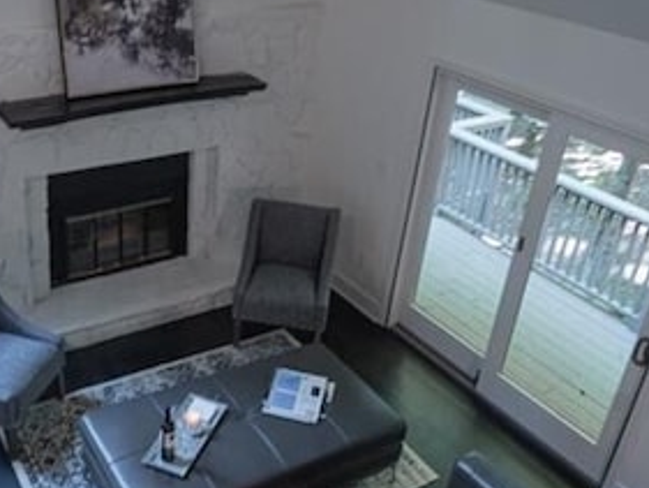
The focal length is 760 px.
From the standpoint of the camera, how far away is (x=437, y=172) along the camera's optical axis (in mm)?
5223

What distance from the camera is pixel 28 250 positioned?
4.92m

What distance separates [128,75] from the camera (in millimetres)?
4777

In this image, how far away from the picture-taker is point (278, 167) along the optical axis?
19.4 feet

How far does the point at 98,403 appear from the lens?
15.3 ft

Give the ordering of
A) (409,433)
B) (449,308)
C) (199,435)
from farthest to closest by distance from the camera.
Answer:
(449,308) → (409,433) → (199,435)

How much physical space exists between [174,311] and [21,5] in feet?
7.75

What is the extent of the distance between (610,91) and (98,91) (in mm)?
2962

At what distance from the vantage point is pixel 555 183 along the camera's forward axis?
4488 mm

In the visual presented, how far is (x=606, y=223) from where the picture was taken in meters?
4.57

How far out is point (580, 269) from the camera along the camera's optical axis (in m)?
4.98

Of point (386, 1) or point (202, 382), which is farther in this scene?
point (386, 1)

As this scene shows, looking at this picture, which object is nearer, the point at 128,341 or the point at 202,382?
the point at 202,382

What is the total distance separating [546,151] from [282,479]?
7.68ft

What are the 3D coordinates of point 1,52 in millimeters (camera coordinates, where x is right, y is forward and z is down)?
(-1936, 4300, -1146)

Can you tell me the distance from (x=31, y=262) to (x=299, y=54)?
2.46 m

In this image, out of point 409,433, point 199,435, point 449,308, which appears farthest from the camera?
point 449,308

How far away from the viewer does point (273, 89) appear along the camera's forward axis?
5617mm

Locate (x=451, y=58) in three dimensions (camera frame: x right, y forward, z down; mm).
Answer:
(763, 4773, -1143)

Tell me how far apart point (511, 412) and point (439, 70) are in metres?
2.21

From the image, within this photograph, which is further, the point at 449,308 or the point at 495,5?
the point at 449,308

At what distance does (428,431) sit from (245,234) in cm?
200

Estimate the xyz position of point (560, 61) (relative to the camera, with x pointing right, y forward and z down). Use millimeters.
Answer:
(1241, 4219, -982)
